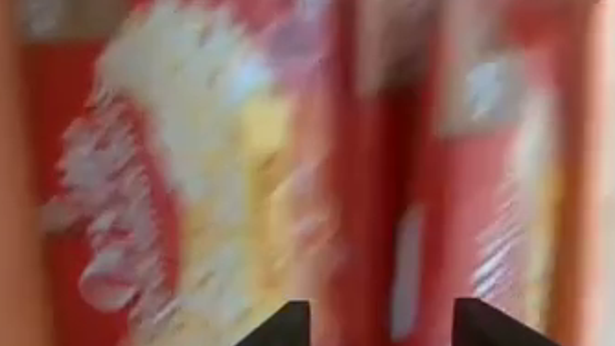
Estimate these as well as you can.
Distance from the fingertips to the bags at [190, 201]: 6.9 centimeters.
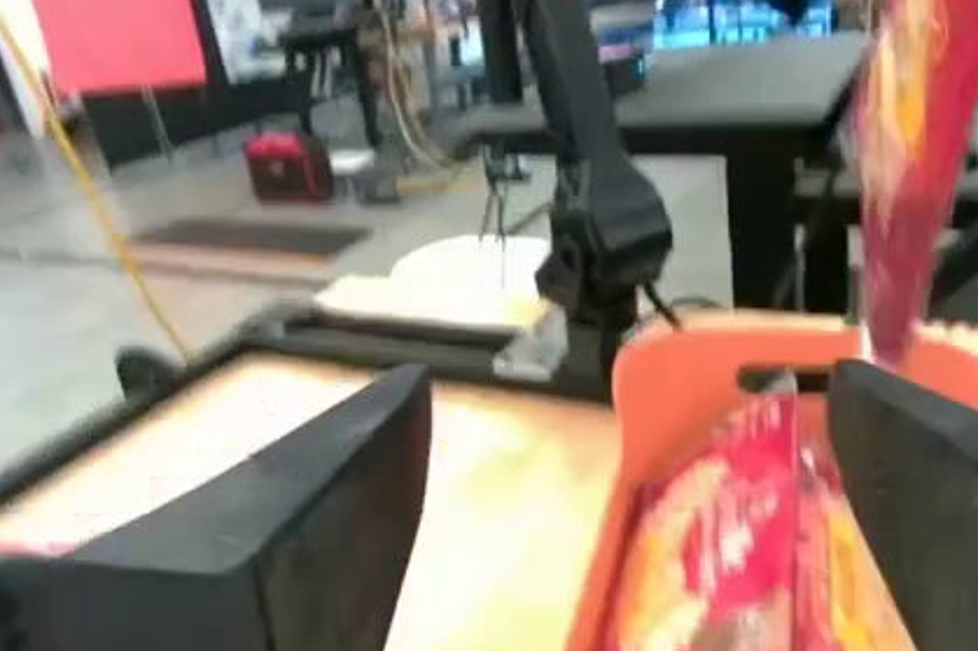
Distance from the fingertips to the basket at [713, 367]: 30.7 centimeters.
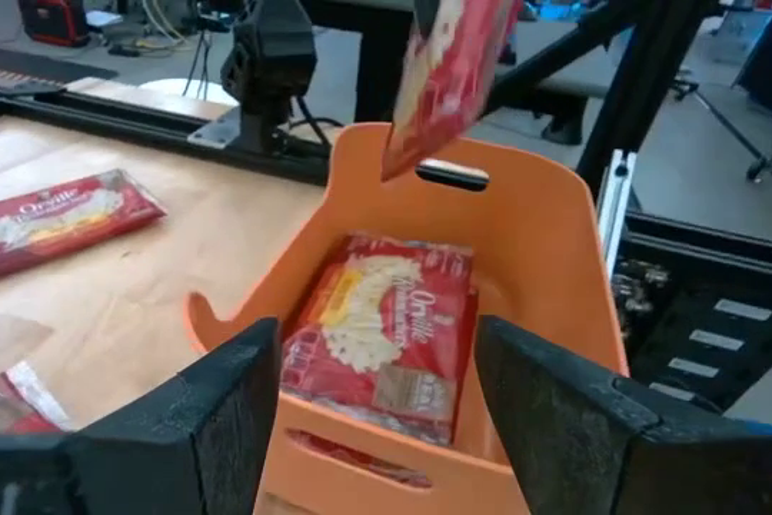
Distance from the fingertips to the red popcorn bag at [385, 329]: 18.8 centimeters.
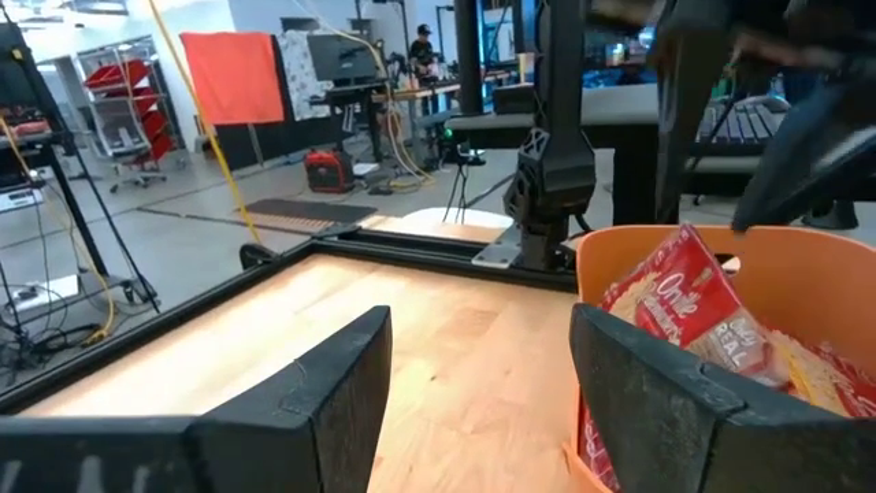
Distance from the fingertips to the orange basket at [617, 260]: 27.0 centimeters.
